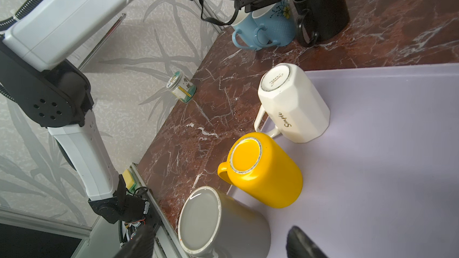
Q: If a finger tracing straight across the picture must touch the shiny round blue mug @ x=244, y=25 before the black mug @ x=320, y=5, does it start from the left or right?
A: Left.
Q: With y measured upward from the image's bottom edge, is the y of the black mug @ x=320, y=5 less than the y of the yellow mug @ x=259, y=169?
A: No.
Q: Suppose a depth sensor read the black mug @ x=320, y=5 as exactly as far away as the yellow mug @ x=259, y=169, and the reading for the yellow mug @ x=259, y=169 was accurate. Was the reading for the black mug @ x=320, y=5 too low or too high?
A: Too low.
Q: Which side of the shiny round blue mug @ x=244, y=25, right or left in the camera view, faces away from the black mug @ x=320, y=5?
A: Left.
